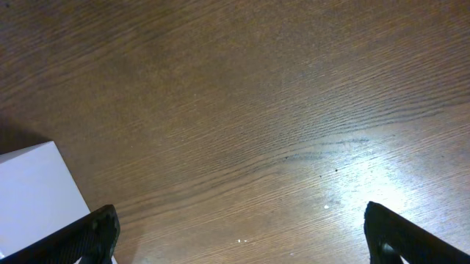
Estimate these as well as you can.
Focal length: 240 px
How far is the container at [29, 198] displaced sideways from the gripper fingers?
0.17 m to the left

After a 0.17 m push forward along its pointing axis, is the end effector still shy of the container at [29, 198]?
no

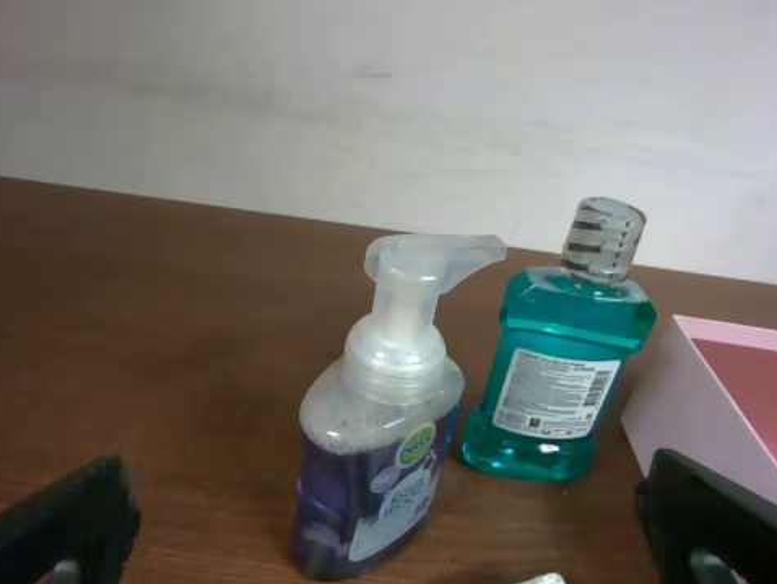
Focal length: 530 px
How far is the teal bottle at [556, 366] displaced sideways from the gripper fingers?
0.09 m to the right

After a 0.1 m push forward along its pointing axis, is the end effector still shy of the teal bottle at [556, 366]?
yes

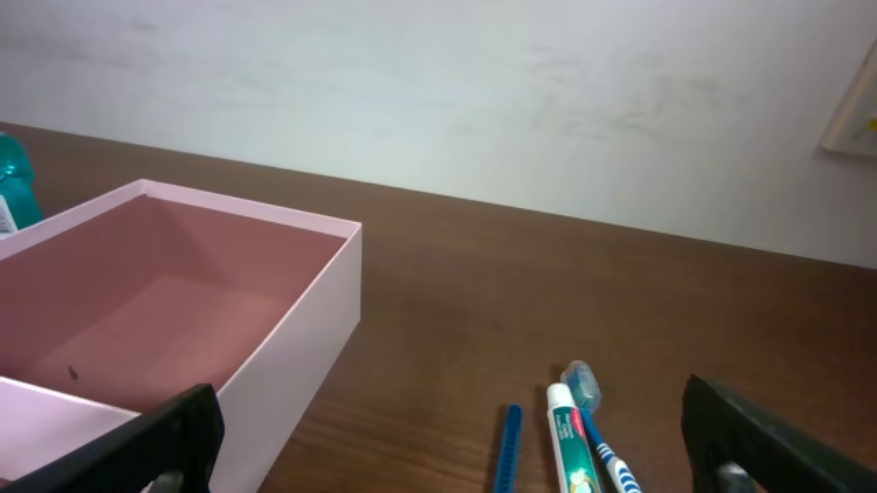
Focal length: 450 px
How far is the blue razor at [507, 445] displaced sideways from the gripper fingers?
0.05 m to the right

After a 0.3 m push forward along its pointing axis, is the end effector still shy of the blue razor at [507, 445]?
no

